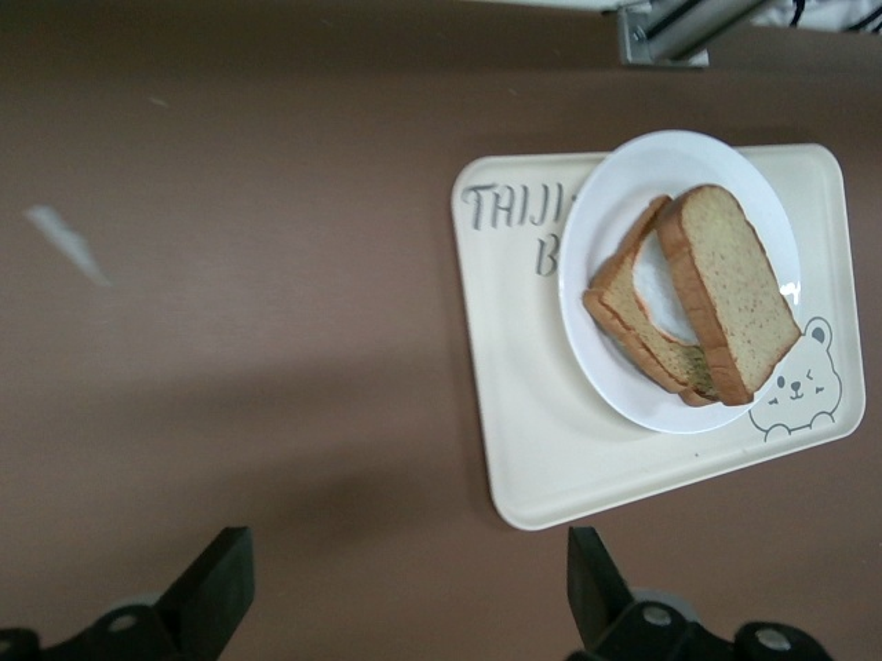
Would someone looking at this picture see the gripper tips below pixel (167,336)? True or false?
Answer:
true
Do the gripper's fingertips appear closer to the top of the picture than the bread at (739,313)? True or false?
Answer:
false
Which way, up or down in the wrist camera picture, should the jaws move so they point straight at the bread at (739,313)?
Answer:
up
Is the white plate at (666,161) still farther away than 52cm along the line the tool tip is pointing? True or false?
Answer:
false
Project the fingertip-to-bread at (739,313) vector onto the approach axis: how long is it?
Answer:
20.7cm
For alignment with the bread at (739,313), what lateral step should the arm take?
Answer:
21.2cm to the right
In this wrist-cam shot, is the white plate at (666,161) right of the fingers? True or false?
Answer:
true
